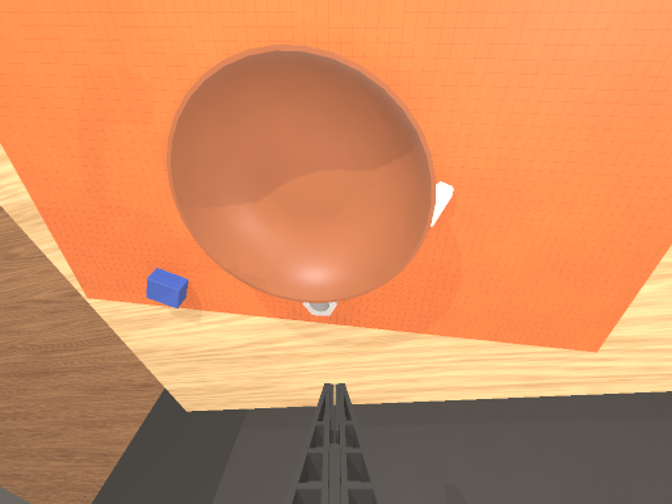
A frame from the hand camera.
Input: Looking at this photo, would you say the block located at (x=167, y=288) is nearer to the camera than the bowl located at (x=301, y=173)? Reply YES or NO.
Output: NO
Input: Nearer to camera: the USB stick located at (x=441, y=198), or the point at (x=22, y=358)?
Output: The USB stick located at (x=441, y=198), by the look of it.
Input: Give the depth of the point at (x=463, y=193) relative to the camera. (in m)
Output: The depth is 0.27 m.
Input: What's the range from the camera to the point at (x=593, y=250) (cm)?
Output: 28 cm.
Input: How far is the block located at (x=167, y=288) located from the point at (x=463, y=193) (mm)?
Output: Straight line: 313 mm.
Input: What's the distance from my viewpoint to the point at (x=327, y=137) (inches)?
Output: It's about 10 in away.
